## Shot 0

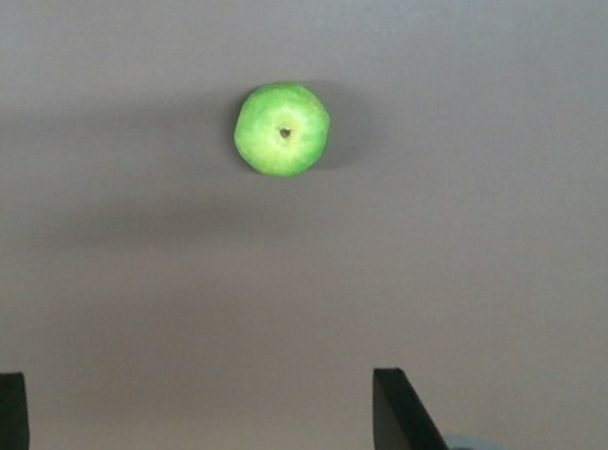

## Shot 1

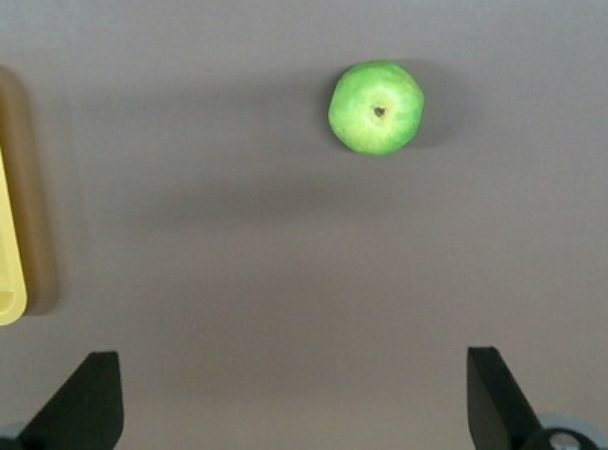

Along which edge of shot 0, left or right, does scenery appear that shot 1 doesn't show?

Right.

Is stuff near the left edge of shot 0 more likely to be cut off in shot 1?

No.

